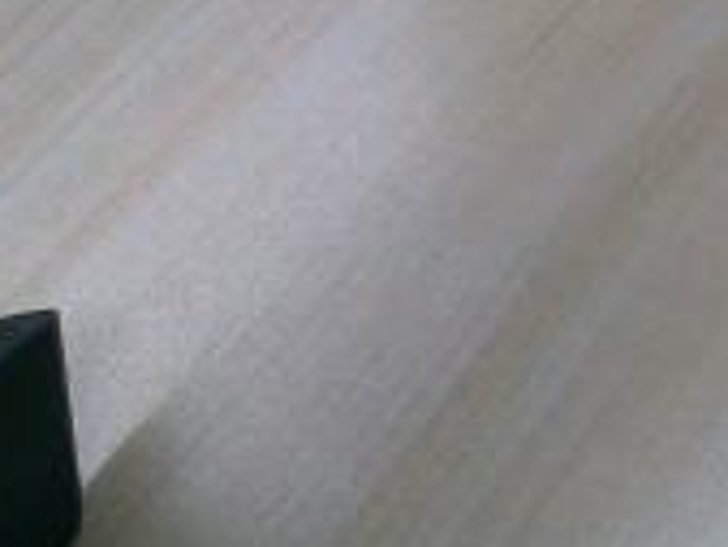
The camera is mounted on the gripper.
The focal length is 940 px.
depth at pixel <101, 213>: 12 cm
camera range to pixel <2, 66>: 13 cm
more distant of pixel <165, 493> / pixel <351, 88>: Pixel <351, 88>
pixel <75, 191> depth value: 12 cm
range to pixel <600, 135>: 12 cm
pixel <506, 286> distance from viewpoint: 11 cm
